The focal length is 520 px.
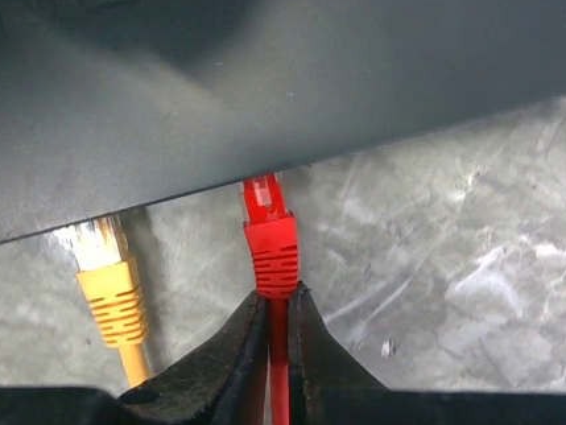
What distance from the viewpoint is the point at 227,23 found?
12.2cm

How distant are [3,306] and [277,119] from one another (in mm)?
95

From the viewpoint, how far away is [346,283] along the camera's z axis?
0.152 m

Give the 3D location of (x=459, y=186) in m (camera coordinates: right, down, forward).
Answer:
(0.052, -0.007, 0.151)

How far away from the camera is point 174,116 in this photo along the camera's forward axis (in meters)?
0.123

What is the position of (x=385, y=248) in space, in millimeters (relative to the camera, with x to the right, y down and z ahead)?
(30, 11, 152)

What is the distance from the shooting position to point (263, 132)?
0.410ft

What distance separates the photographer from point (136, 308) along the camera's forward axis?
0.141 metres

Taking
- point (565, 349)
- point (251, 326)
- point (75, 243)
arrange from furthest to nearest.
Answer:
point (565, 349) > point (75, 243) > point (251, 326)

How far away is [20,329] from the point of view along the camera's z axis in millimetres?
148

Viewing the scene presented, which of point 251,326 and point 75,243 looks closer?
point 251,326

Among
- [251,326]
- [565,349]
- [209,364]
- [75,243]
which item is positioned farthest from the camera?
[565,349]

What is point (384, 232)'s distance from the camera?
15.1 centimetres

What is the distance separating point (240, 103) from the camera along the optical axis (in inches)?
4.88

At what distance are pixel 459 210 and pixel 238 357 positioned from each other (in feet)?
0.291

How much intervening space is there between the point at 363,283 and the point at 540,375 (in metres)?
0.066

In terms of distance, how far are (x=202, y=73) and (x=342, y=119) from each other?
0.034 m

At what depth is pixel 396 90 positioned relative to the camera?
12.5 centimetres

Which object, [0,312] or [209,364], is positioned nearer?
[209,364]

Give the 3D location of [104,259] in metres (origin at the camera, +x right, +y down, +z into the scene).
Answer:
(-0.047, 0.012, 0.138)

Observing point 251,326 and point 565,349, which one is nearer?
point 251,326

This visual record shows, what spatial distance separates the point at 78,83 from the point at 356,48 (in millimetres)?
64

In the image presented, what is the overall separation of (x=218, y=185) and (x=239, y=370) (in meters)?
0.052
